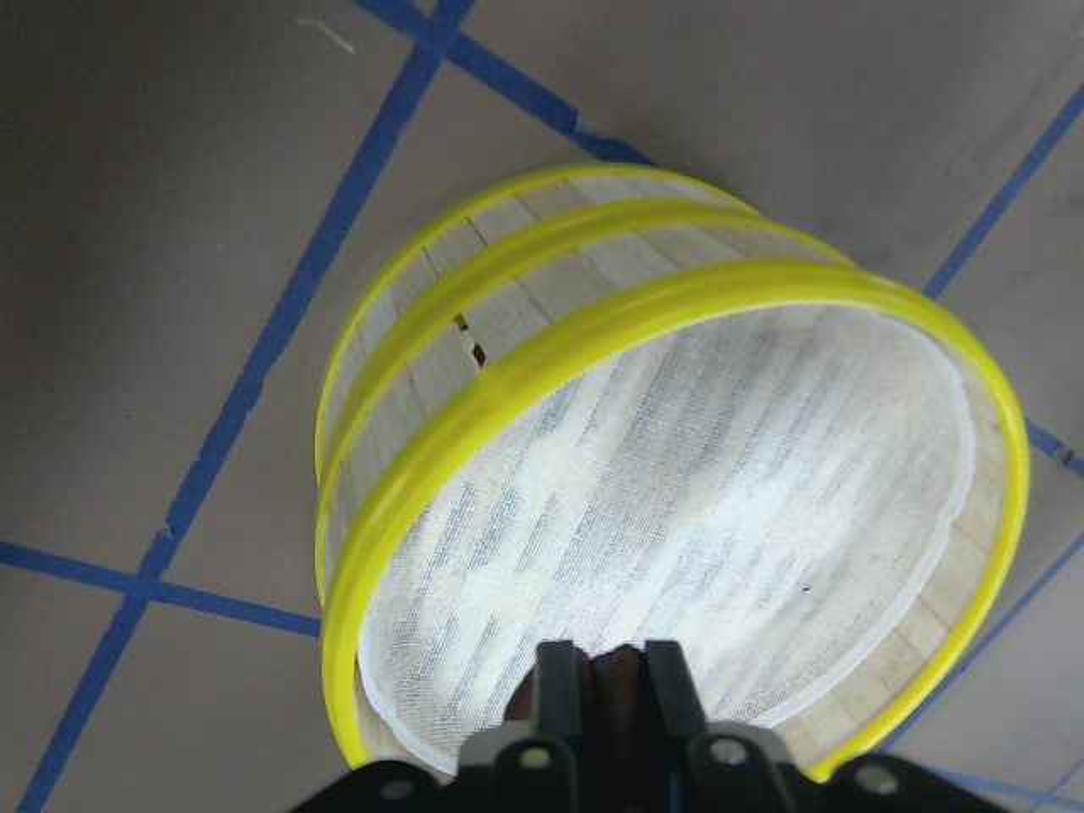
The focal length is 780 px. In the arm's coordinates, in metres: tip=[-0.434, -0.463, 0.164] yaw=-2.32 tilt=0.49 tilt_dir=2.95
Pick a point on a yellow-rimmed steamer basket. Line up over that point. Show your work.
Yellow-rimmed steamer basket: pixel (627, 410)
Spot straight below the gripper: (507, 466)
Error right in the picture ≈ 0.037 m
Error up in the picture ≈ 0.013 m
Picture right, in the arm's axes = (cos(yaw), sin(yaw)) = (cos(-2.32), sin(-2.32)) = (-0.681, -0.732)
Picture up, in the arm's axes = (-sin(yaw), cos(yaw)) = (0.732, -0.681)
Move = error right × picture right + error up × picture up = 0.037 × (-0.681, -0.732) + 0.013 × (0.732, -0.681) = (-0.016, -0.036) m
New position = tip + move = (-0.434, -0.463) + (-0.016, -0.036) = (-0.450, -0.499) m
Length of the move = √((-0.016)² + (-0.036)²) = 0.039 m
Lined up to begin with (within 0.02 m)? 0.039 ≥ 0.02, so no
